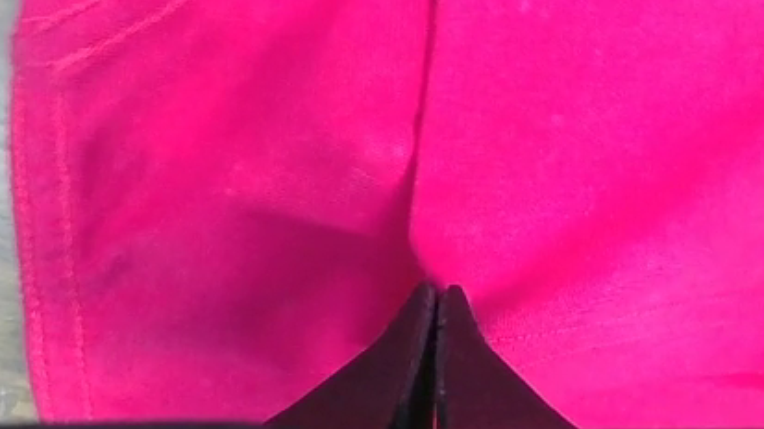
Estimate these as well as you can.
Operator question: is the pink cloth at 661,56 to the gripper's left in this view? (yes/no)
No
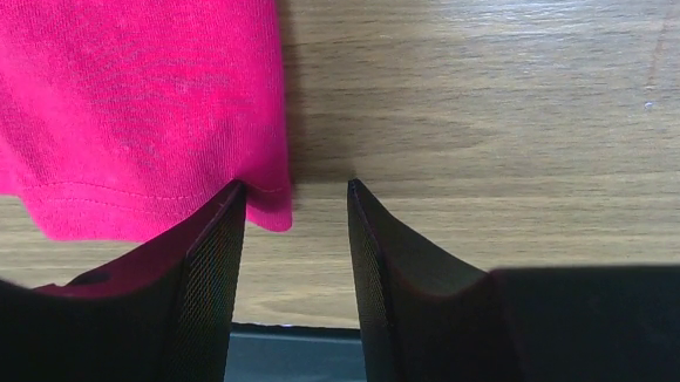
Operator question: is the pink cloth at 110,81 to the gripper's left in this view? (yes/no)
Yes
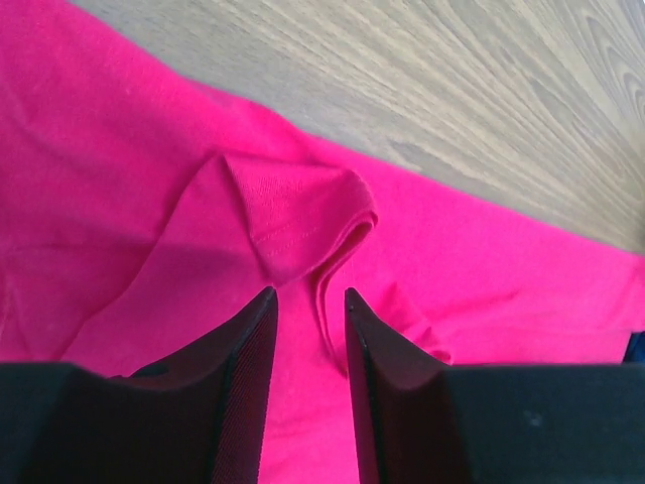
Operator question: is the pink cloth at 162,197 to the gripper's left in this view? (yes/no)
Yes
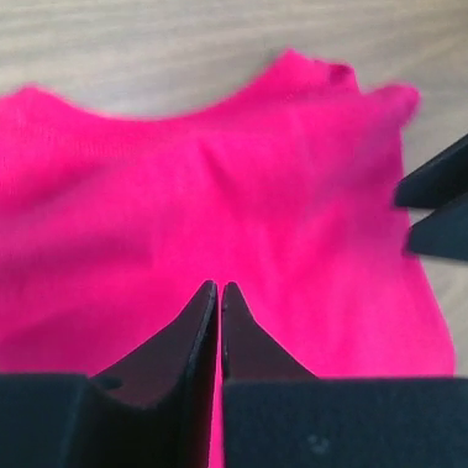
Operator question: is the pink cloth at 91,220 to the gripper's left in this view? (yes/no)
Yes
